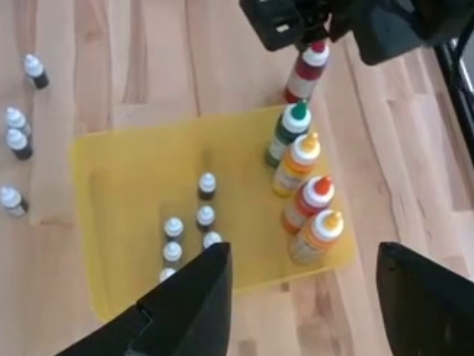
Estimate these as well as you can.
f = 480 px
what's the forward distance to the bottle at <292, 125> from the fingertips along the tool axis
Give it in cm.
Roughly 38.0 centimetres.
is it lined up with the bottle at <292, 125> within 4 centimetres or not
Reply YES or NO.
NO
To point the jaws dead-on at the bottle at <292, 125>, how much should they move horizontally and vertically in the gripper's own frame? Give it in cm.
Right: 1.4 centimetres; down: 5.5 centimetres.
